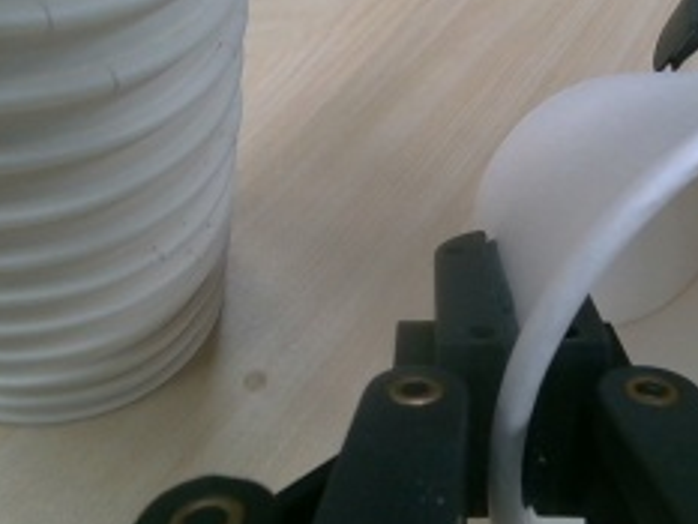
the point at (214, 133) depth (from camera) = 5.1 inches
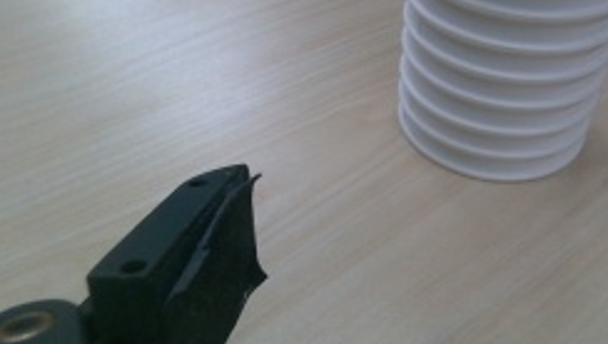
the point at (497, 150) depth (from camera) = 8.3 inches
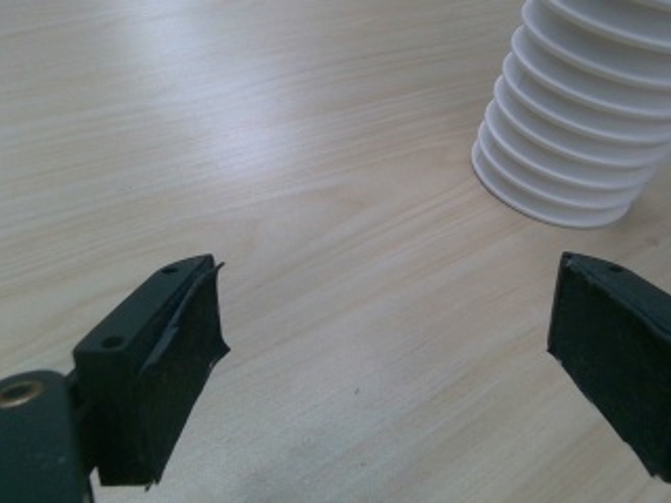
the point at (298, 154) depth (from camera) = 9.7 inches
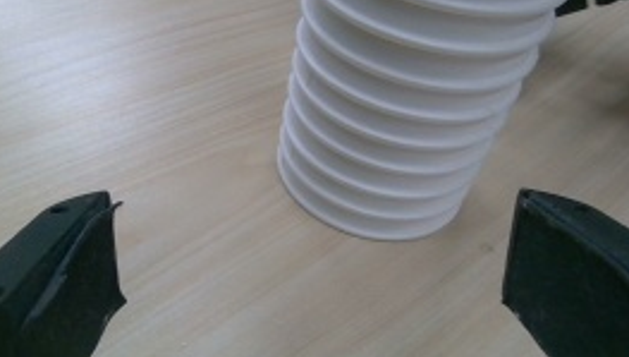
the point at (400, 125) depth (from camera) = 7.3 inches
